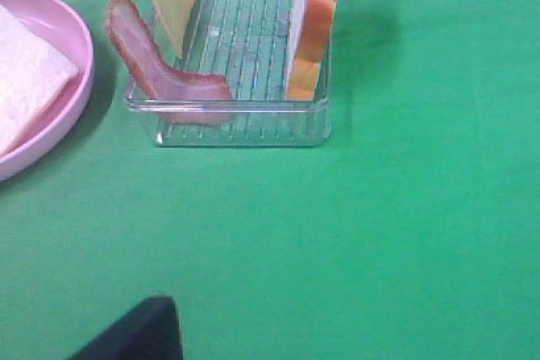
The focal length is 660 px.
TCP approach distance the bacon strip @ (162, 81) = 35.7 cm
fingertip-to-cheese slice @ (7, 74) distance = 44.1 cm
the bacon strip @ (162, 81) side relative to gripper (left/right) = left
